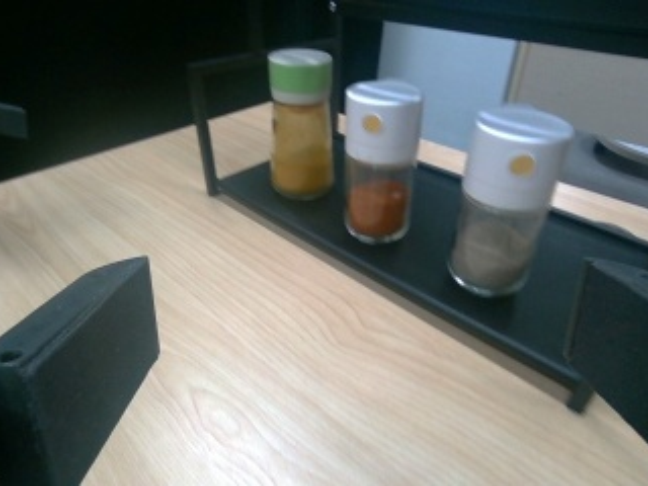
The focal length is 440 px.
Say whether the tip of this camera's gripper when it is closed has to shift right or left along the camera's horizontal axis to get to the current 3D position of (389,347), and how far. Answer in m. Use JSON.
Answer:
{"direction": "right", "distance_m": 0.040}

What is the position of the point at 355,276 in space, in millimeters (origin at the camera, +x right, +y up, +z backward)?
(28, -30, -396)

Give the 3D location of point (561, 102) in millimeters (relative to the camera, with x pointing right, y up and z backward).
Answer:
(817, 483, -1510)

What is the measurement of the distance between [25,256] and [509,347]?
1.473 ft

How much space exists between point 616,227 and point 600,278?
44.4cm

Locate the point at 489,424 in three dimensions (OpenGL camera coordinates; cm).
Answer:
(10.1, -11.1, -26.9)

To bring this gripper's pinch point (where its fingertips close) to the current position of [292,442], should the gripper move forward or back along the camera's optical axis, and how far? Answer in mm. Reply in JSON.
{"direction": "forward", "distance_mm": 148}

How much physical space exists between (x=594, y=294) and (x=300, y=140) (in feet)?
1.233

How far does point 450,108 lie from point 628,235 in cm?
147.8

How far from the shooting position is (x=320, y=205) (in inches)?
18.77

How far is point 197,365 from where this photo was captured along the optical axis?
31.2 cm

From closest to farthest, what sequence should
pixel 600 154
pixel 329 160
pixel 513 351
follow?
pixel 513 351 → pixel 329 160 → pixel 600 154

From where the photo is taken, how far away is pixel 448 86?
1.736 metres

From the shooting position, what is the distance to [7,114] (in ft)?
1.321

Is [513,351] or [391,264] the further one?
[391,264]

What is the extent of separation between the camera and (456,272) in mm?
351

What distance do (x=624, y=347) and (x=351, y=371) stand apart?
23.7cm

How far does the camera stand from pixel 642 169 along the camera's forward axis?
203.9 cm

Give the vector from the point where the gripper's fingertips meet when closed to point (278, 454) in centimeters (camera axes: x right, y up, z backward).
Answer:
(-3.5, -11.6, -14.2)

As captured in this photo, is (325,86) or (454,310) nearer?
(454,310)

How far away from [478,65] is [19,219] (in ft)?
5.220

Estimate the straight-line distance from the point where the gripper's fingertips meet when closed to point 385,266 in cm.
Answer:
27.5

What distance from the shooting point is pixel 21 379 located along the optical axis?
0.186 ft

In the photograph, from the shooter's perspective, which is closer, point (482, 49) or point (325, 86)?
point (325, 86)

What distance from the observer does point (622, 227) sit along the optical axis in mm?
457

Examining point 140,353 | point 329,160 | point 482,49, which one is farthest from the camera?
point 482,49

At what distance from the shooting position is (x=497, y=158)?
284 millimetres
